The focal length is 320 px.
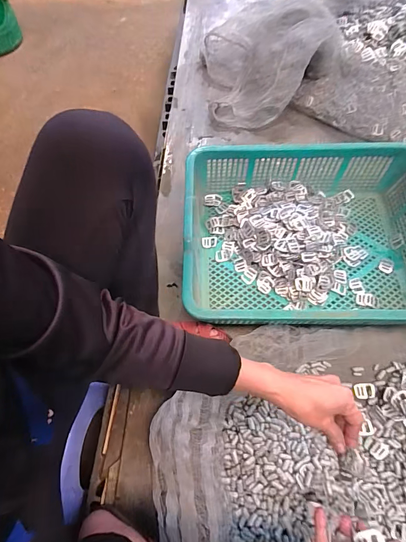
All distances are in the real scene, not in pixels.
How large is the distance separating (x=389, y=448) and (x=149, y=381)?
0.427m

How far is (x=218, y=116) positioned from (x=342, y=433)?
80.3 cm

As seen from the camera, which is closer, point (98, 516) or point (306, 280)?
point (98, 516)

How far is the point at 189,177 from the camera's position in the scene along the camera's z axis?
2.144 feet

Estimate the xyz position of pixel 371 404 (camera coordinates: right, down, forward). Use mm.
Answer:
(293, 236, 566)

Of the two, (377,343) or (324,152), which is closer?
(377,343)

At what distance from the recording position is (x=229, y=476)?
0.497 m

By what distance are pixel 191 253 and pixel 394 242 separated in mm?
459

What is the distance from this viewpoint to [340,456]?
38.5cm

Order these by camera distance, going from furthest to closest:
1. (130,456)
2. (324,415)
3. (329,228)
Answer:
(329,228), (130,456), (324,415)

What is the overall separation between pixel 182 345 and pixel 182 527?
0.288 metres

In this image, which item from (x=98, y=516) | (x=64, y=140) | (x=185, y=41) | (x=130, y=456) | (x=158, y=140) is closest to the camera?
(x=64, y=140)

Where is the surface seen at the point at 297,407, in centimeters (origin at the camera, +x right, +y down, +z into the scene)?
(10.4, 15.3, 35.4)

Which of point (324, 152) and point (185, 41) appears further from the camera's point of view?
point (185, 41)

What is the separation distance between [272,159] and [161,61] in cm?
77.1

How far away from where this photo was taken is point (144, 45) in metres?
1.269

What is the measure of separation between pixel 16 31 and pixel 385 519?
1.817 m

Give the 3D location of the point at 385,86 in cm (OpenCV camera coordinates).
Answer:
(46.8, -47.4, 86.8)

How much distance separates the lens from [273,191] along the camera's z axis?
28.76 inches

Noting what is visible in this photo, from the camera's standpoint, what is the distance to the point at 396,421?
1.761 feet

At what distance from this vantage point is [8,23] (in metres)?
1.228

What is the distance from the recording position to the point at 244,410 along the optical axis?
537 millimetres

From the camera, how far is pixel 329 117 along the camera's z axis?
88.4 cm
